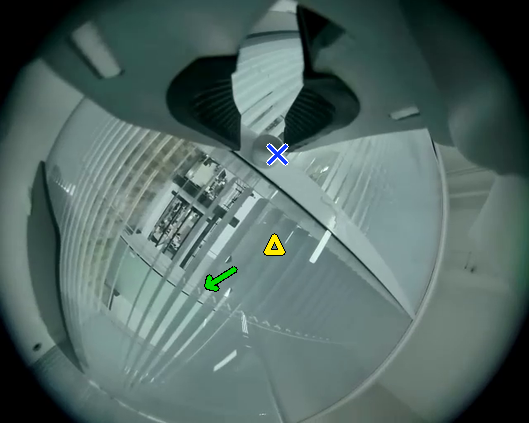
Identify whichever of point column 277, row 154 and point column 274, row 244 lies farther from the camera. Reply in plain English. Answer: It's point column 274, row 244.
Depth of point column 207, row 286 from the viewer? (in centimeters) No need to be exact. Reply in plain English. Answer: It's about 13 cm away.
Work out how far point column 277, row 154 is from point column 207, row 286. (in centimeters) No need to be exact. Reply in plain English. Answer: About 17 cm apart.
